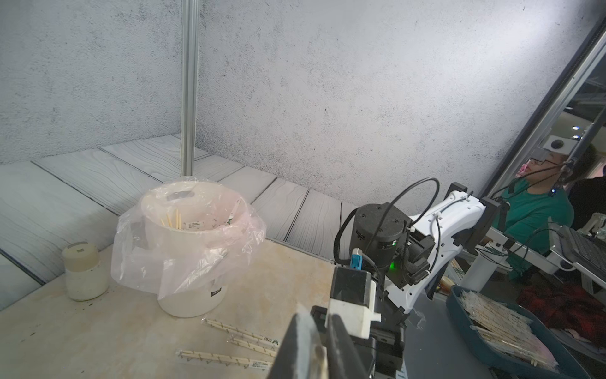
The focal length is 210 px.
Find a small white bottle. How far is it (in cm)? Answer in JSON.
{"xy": [87, 280], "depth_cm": 43.1}
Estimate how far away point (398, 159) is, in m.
0.683
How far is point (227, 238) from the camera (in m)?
0.401
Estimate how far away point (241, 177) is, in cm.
77.9
